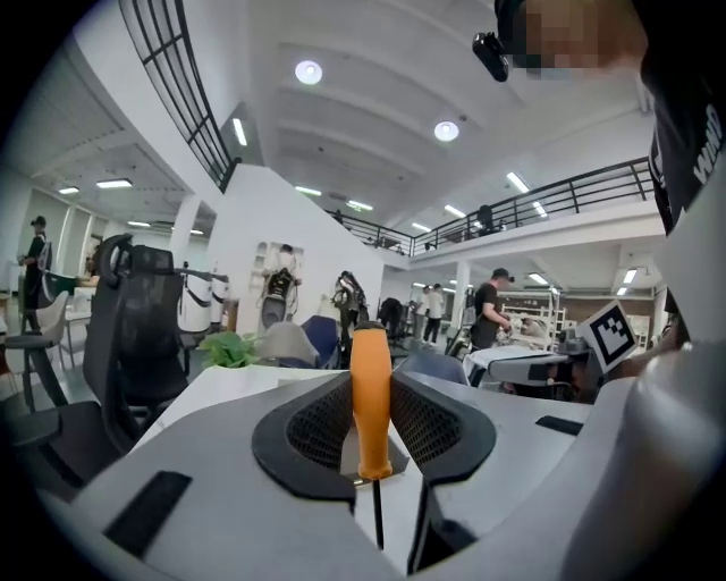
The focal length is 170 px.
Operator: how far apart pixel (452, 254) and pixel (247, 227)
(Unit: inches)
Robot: 191.2
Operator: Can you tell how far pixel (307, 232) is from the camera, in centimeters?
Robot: 340.4
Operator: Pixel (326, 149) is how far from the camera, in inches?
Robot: 182.7
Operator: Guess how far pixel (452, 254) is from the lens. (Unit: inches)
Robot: 167.3
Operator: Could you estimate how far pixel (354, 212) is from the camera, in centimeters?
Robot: 781.9
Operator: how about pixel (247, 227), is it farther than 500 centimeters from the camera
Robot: no
